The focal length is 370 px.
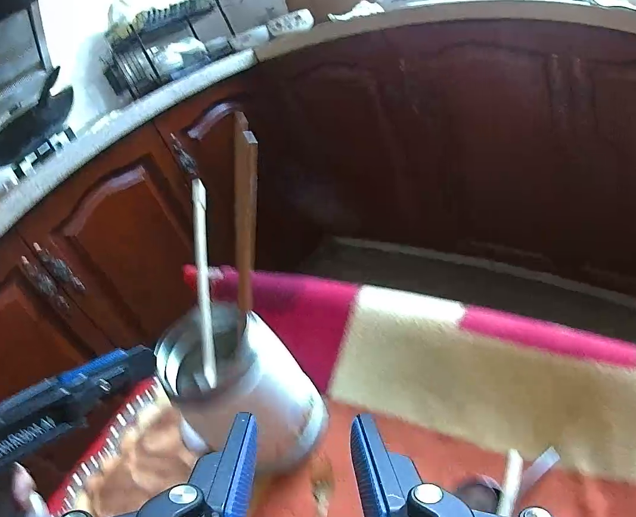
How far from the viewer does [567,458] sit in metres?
0.195

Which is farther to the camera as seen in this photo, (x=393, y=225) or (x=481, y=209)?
(x=393, y=225)

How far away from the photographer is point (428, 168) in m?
0.948

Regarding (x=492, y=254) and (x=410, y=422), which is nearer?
(x=410, y=422)

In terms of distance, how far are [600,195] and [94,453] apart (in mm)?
1086

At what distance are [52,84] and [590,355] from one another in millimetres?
948

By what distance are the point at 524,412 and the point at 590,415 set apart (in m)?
0.055

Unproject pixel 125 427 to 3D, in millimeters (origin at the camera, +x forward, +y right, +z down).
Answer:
(371, -238, 199)

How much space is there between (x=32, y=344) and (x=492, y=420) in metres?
0.812

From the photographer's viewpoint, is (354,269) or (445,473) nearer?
(445,473)

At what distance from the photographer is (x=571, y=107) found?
23.88 inches

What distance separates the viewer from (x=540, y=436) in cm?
21.3

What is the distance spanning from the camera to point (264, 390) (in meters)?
0.229

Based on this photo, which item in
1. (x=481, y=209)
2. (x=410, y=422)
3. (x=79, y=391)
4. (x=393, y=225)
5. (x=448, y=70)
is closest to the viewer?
(x=79, y=391)

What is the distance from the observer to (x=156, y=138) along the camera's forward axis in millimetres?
785

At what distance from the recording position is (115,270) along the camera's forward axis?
74.4 cm

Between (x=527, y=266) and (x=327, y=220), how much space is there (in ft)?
2.271

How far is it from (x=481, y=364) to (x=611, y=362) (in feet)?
0.355

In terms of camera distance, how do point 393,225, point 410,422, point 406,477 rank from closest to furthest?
point 406,477 < point 410,422 < point 393,225

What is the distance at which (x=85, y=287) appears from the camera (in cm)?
68.5

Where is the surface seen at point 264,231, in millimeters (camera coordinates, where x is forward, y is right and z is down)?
(1123, -161, -86)

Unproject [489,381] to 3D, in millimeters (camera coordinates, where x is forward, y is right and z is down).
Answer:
(249, 134, 88)

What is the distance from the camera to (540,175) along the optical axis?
760mm
